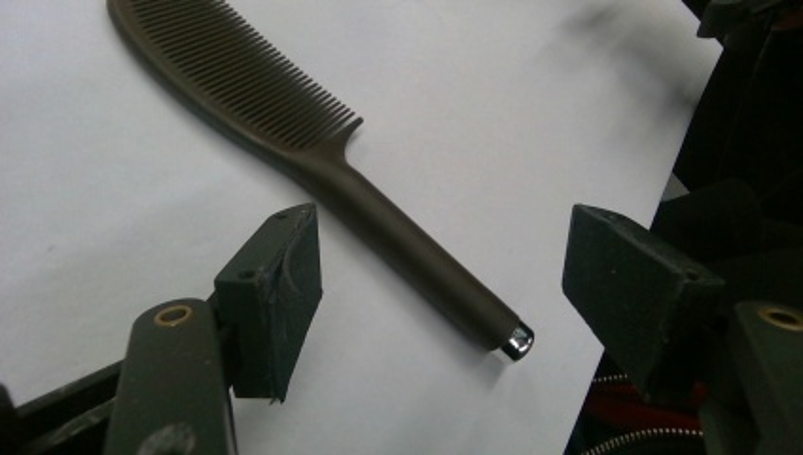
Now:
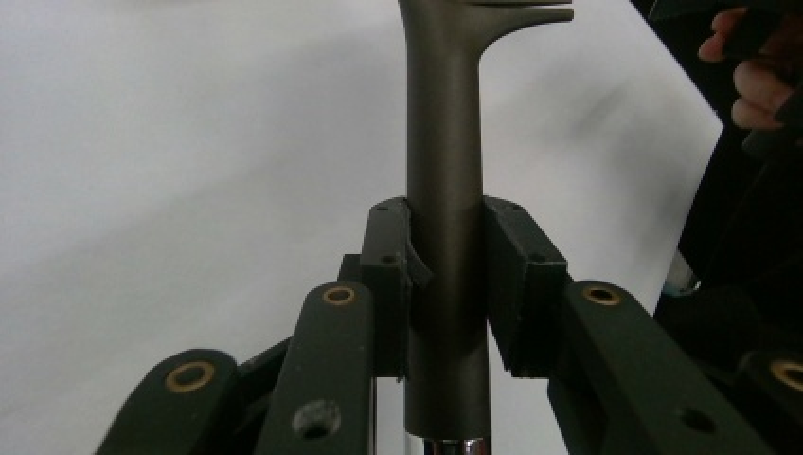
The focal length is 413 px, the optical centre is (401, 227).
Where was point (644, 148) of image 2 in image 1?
[638, 66]
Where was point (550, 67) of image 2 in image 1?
out of view
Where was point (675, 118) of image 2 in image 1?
[669, 39]
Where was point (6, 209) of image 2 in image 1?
[55, 102]
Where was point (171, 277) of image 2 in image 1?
[197, 160]
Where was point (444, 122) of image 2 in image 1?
moved
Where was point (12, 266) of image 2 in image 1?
[65, 146]
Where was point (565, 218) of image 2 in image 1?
[559, 126]
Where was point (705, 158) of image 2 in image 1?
[704, 76]
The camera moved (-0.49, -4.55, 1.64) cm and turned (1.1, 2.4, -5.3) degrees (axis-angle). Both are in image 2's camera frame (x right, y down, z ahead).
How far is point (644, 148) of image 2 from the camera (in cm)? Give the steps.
Same point in image 1: (638, 66)
Lens distortion: small
With the camera's turn undone = (638, 66) rotated by (-1.1, -2.4, 5.3) degrees = (627, 100)
Parallax in y = 100 - 148 = -48 px
Pixels from centre = 100 - 227 = -127 px
Depth = (focal length * move down - pixels from centre * move ahead) / parallax = (413 * (-4.55) - (-127) * 1.64) / (-48) = (-1879.15 - (-208.28)) / (-48) = -1670.87 / (-48) = 34.8 cm
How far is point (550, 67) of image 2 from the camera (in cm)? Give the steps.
Same point in image 1: out of view, so can't triangulate
Depth ≈ 30.8 cm
